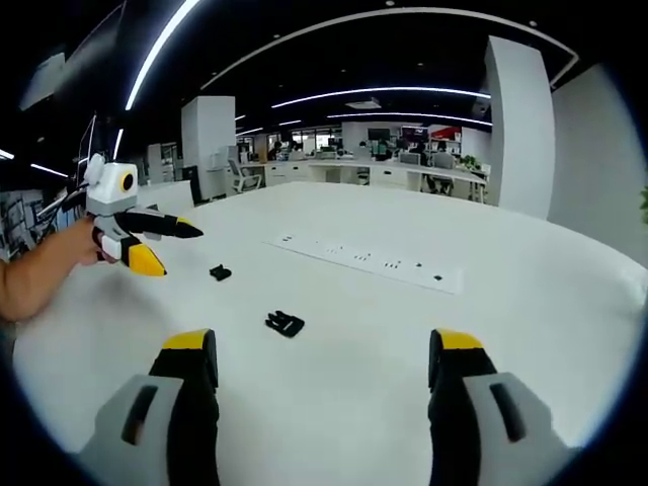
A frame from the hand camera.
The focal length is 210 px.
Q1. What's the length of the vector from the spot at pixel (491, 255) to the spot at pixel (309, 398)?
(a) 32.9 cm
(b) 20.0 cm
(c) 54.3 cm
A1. a

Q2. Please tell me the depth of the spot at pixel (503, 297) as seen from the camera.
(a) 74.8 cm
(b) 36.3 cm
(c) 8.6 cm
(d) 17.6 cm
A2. d

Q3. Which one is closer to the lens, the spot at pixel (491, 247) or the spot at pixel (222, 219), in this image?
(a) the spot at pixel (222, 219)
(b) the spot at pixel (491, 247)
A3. b

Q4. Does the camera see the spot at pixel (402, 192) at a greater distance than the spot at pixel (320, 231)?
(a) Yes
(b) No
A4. a

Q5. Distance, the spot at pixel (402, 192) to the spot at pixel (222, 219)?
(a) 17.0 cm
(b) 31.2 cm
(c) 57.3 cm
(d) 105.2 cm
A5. c

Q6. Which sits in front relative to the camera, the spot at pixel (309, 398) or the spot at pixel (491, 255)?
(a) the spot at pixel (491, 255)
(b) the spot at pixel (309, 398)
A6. b

